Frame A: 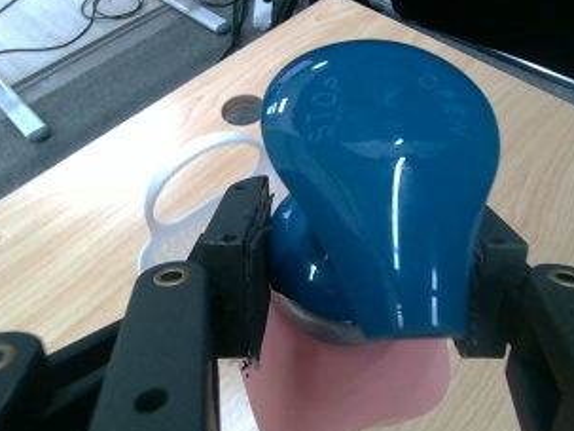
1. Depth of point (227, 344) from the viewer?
8.5 centimeters
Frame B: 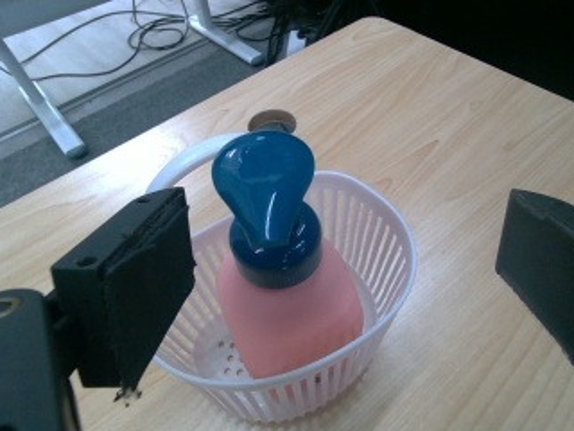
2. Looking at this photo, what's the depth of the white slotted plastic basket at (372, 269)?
24.1 centimeters
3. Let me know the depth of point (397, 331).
25.8 centimeters
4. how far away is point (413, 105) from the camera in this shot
40.0 centimeters
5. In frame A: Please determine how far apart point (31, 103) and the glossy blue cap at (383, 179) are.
170.8 centimeters
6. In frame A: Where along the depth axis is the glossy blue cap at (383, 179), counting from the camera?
7.3 centimeters
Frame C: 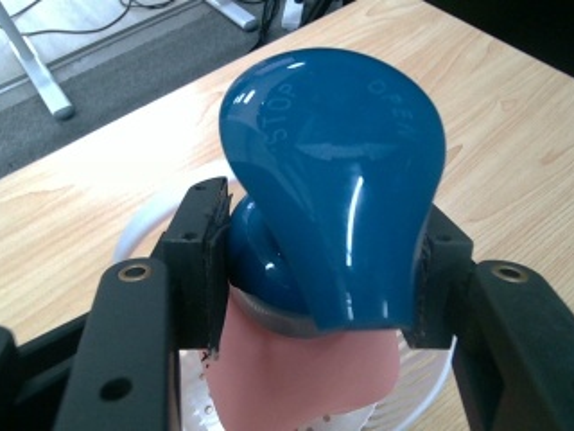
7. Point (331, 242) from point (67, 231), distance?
27.7 centimeters
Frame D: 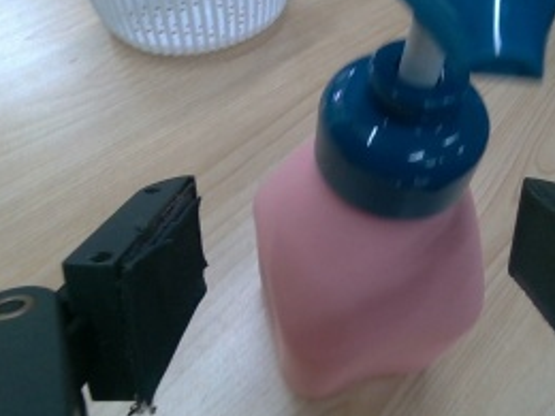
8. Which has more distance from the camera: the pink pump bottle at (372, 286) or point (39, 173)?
point (39, 173)
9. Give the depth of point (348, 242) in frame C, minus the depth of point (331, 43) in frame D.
-24.0 centimeters
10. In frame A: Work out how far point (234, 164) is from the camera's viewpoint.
41.9 centimeters
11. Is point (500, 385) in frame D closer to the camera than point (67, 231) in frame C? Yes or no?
yes
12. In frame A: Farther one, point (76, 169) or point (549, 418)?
point (76, 169)
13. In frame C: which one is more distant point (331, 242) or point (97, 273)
point (97, 273)
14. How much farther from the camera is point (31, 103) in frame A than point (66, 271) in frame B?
141.3 centimeters
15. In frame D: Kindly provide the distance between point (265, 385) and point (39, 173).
15.9 centimeters
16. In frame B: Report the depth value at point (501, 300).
26.2 centimeters
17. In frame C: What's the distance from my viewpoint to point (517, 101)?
35.5 centimeters
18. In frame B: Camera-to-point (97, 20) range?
194.2 centimeters
